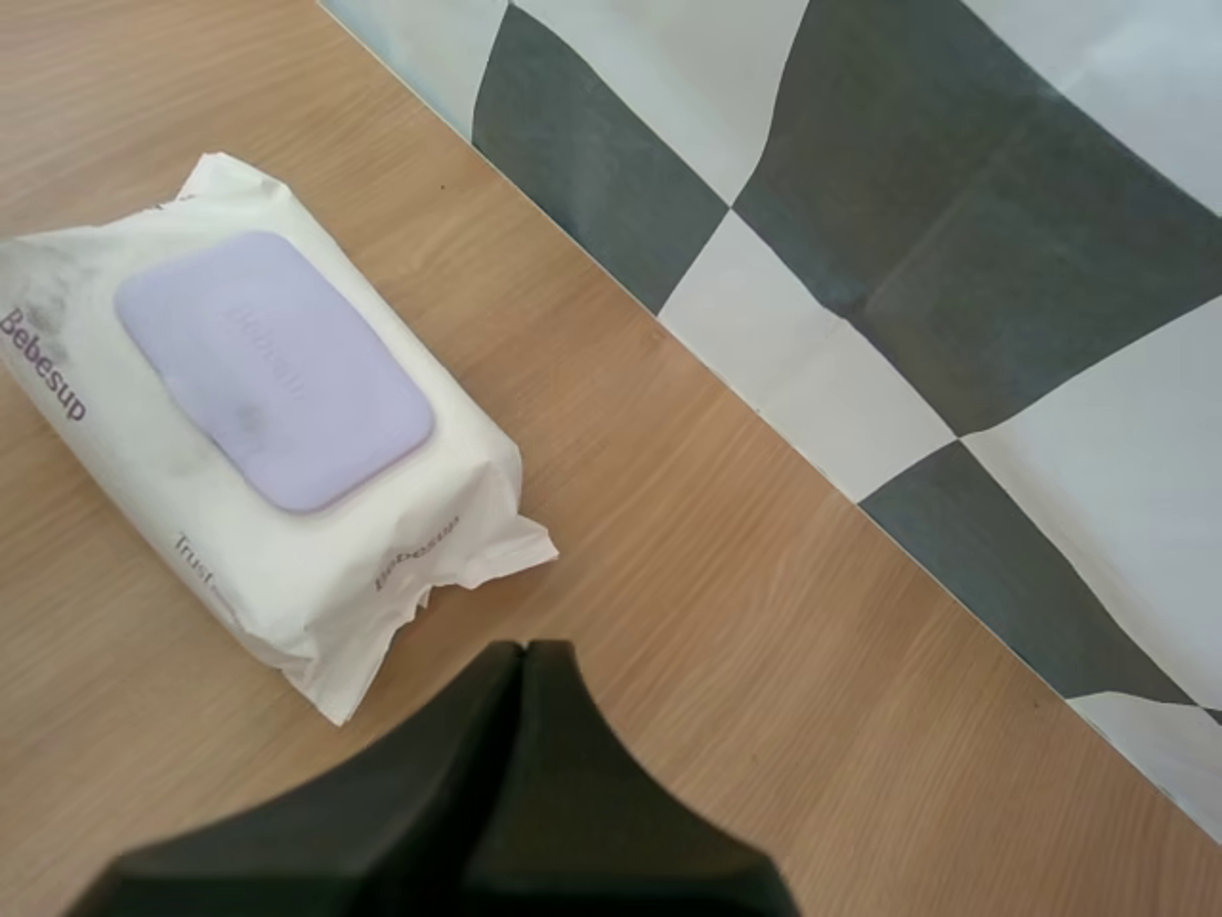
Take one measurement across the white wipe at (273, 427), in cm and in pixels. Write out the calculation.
True size ~ 18.5 cm
Edge pixels: (97, 228), (425, 599)
Size in the image = sqrt((425 - 97)**2 + (599 - 228)**2) = 495 px
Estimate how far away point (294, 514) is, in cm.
25.2
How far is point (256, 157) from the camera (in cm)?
38.9
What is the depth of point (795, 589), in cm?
38.3
